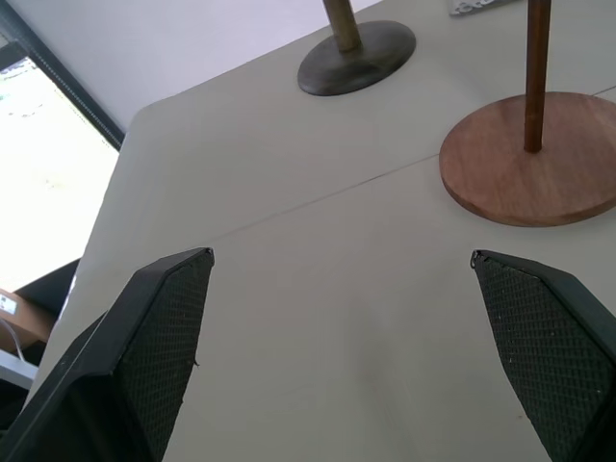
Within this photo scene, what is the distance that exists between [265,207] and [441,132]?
181mm

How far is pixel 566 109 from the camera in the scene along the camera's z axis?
30.2 centimetres

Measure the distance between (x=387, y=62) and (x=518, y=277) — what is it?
1.421ft

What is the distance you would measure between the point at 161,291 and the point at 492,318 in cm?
7.7

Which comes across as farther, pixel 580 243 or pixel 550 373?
pixel 580 243

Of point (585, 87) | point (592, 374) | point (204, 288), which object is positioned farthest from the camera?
point (585, 87)

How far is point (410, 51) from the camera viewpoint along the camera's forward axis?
456 mm

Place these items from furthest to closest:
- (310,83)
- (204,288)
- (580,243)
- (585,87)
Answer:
(310,83)
(585,87)
(580,243)
(204,288)

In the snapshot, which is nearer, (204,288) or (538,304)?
(538,304)

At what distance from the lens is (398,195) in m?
0.320

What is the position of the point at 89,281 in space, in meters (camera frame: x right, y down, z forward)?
(-0.247, 0.054, 0.424)

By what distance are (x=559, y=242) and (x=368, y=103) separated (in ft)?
0.844

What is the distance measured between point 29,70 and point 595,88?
1.072 m

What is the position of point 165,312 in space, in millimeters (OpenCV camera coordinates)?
(-27, 15, 70)

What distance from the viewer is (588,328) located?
62 millimetres

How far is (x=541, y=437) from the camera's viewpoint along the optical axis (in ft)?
0.240

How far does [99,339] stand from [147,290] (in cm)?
1.2

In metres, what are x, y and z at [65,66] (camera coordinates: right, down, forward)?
(-0.542, -0.373, 0.836)

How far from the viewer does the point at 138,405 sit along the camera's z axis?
6.0 cm

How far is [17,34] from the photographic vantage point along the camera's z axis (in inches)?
30.57

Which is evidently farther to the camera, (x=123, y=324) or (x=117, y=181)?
(x=117, y=181)

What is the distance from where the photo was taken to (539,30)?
221 mm

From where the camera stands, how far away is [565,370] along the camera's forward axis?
0.220 ft
